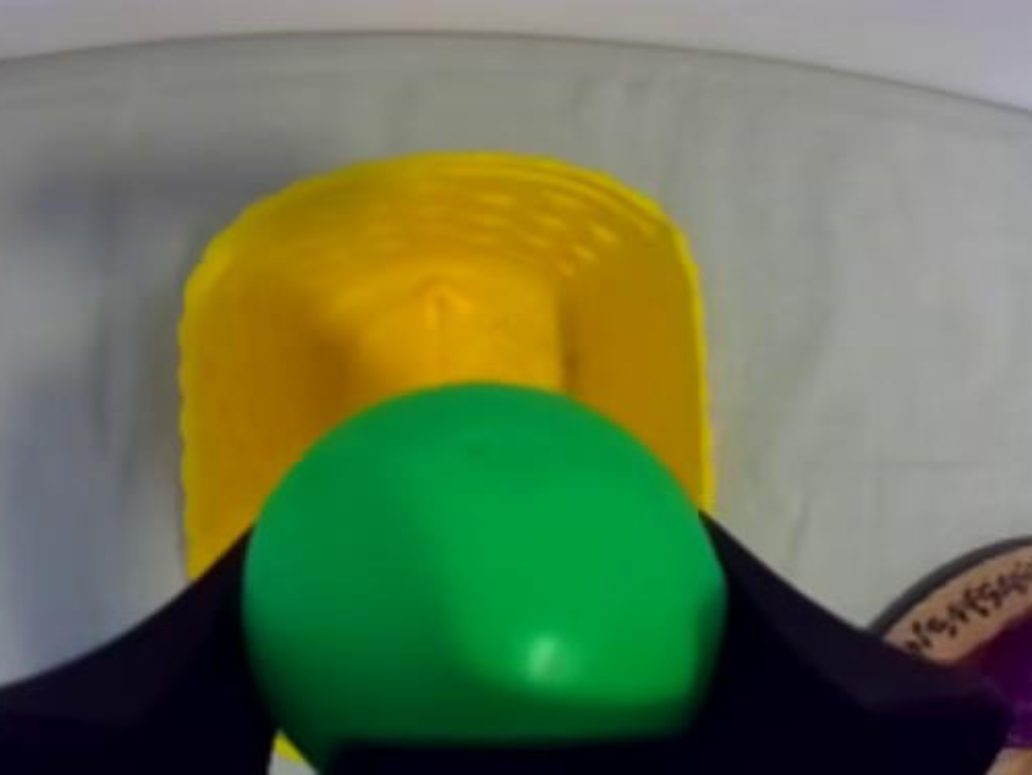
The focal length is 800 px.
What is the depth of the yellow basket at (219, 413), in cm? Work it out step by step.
Physical size ~ 19.0 cm
Opposite edges: (180, 383), (700, 312)
Apparent size = sqrt((700 - 180)**2 + (383 - 312)**2) = 525 px
Distance = focal length * physical size / apparent size = 800 * 19.0 / 525 = 29.0 cm
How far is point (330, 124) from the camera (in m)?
0.400
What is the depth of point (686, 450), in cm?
29.8
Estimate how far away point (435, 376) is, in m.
0.386
